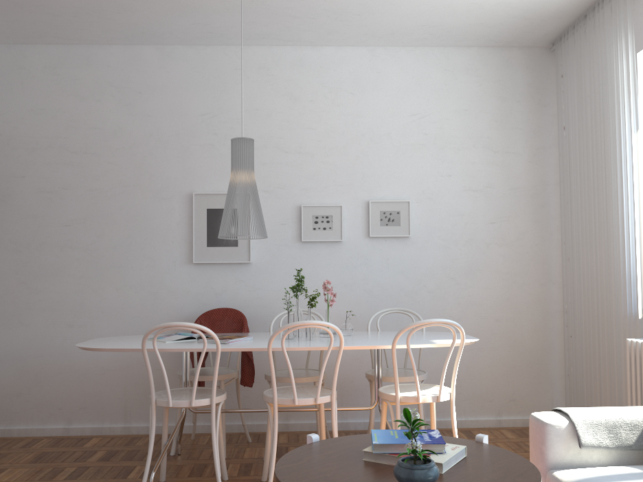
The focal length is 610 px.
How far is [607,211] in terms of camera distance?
150 inches

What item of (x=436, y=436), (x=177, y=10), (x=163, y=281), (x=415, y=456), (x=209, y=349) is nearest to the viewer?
(x=415, y=456)

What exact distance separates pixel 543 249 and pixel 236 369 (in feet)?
8.13

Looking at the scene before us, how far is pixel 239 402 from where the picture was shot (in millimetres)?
4129

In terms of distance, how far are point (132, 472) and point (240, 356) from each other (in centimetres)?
101

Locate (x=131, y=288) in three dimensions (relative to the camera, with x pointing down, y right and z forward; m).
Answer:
(0.35, -1.41, 4.52)

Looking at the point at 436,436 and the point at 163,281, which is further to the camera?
the point at 163,281

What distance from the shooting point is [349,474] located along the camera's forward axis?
1379mm

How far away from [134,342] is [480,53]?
131 inches

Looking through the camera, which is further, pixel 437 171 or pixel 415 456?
pixel 437 171

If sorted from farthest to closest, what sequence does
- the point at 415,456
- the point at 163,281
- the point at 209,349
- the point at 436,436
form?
the point at 163,281 → the point at 209,349 → the point at 436,436 → the point at 415,456

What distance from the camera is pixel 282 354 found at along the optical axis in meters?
4.53

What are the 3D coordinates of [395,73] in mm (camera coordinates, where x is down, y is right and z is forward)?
(-1282, 566, 4706)

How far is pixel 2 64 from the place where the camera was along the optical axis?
4591 mm

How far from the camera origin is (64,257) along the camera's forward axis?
4.52 m

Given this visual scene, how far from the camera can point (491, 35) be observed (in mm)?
4522

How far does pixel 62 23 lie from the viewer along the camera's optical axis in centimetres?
424

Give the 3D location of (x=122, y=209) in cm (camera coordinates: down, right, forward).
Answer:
(-24, -148, 456)

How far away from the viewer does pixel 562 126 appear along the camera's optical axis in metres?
4.45

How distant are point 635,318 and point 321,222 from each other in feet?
7.14

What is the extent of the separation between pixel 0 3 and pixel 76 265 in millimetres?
1814

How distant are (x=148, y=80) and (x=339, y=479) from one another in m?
3.95

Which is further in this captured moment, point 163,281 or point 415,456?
point 163,281
